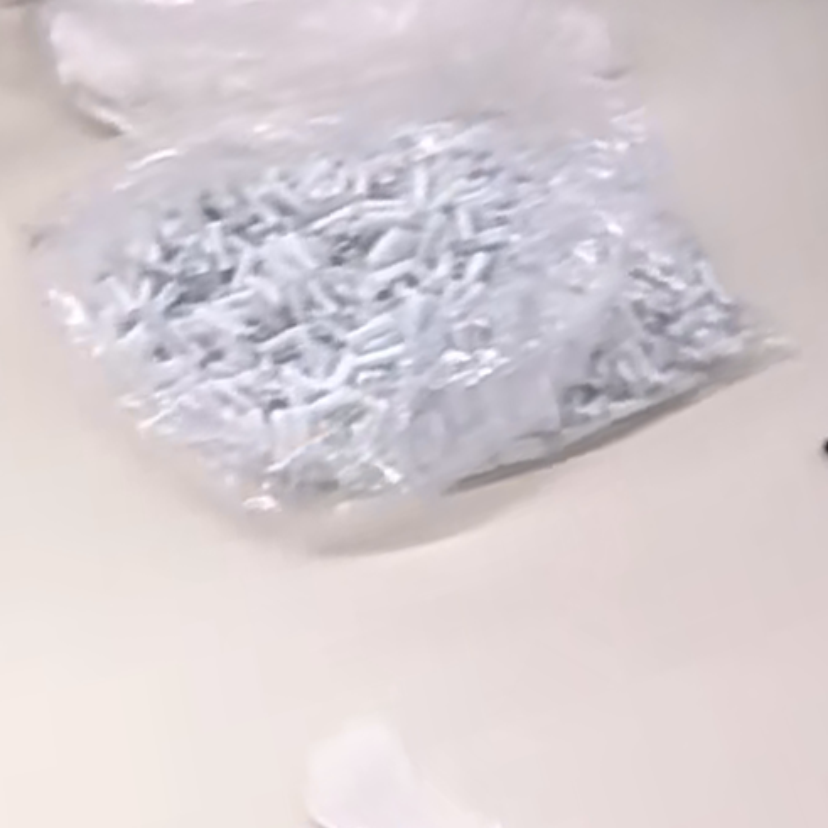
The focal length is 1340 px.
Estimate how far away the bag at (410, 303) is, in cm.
67.9
